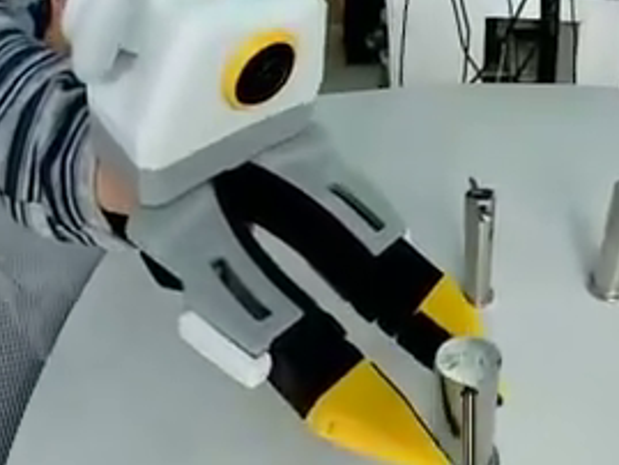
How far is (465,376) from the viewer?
0.126 metres

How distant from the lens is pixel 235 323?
5.71 inches

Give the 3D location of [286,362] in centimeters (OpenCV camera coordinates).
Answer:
(-0.8, 3.8, 14.1)

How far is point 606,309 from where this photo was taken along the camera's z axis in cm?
21.4

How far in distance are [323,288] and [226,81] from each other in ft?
0.517

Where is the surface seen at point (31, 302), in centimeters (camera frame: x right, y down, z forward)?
(-19.9, 3.7, 29.9)

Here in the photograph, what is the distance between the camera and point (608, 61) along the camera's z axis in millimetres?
1718

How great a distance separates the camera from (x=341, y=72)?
11.566 ft

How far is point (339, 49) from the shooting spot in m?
4.114

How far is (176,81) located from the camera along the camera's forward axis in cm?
12.7

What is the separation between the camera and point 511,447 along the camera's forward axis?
0.165m

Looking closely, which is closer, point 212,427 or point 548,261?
point 212,427

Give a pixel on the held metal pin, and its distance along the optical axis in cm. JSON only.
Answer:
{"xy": [470, 374], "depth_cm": 12.6}

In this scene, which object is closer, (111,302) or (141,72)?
(141,72)

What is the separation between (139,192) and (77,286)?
22.6cm

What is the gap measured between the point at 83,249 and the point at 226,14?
0.287 meters

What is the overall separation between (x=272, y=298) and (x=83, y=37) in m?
0.101

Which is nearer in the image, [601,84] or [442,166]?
[442,166]
